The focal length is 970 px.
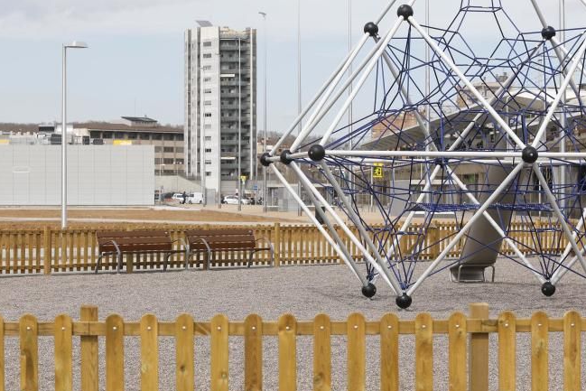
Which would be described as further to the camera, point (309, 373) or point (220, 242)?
point (220, 242)

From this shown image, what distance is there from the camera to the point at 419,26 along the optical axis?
13.3 meters

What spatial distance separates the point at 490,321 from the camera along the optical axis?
559 centimetres

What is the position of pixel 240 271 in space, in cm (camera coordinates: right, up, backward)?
(-113, -164, -2106)

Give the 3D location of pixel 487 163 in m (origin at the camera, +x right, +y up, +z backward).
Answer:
(3.06, 0.50, -15.29)

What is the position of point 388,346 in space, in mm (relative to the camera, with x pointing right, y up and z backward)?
(539, -848, -5491)

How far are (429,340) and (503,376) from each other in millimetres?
486

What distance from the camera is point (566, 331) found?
561 centimetres

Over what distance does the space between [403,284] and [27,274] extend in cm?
946

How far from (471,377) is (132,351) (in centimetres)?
505

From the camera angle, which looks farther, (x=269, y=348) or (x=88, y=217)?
(x=88, y=217)

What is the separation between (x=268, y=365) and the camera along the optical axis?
9149 mm

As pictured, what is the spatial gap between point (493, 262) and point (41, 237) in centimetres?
950

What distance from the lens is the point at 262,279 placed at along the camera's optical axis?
63.0 ft

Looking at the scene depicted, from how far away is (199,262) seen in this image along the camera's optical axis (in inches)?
876

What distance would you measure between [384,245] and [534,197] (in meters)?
22.8

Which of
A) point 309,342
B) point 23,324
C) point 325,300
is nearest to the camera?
point 23,324

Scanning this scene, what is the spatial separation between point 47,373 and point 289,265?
14.0 meters

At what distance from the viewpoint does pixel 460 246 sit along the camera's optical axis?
80.8ft

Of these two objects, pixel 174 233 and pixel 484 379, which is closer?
pixel 484 379

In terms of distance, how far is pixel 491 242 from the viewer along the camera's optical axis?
55.7ft

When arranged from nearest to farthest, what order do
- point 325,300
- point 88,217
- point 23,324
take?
point 23,324
point 325,300
point 88,217

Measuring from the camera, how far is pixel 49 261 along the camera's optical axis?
2057cm
